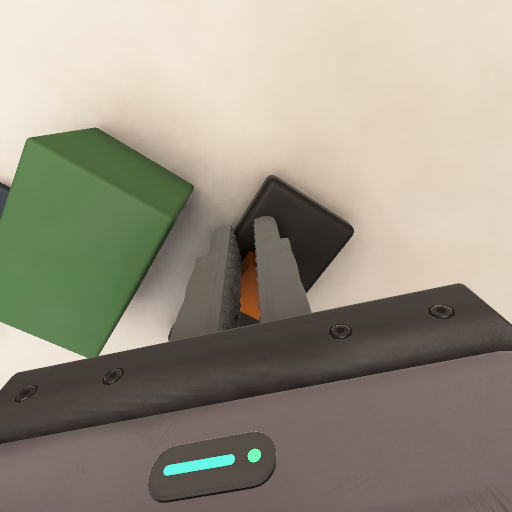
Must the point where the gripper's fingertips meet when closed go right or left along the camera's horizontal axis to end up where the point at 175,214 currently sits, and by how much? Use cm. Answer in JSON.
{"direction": "left", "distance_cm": 3.0}

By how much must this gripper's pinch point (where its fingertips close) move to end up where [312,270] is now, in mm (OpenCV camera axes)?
(39, 18, 10)

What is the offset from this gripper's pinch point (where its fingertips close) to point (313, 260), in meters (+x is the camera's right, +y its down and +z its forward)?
(0.039, 0.012, 0.007)

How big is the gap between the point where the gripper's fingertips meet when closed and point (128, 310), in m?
0.10

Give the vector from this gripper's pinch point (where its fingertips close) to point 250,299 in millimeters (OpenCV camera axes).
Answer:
(2, 33, -4)

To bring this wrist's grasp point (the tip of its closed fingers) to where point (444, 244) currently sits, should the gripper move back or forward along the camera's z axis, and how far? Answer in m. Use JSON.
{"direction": "forward", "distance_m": 0.021}

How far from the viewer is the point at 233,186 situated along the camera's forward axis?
188mm

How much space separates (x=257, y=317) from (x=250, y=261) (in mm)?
35

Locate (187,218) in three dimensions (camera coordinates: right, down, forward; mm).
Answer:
(-41, -23, 195)

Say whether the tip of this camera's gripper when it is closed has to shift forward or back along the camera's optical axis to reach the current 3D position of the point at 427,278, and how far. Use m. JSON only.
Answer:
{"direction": "forward", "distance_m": 0.031}

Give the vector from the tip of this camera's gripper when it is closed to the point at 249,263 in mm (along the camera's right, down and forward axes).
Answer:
(1, 13, -12)

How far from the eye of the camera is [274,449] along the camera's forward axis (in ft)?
0.15

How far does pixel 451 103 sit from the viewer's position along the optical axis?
0.562 ft

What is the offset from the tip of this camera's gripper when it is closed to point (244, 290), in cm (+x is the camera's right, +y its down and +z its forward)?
(-0.2, 2.8, -0.6)

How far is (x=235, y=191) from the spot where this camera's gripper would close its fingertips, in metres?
0.03

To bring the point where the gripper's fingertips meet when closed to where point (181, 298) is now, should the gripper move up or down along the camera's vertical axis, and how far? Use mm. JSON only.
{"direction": "down", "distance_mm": 38}

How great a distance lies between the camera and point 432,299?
70mm

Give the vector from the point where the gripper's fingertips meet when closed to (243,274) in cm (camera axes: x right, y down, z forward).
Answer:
(-0.2, 1.9, -1.0)
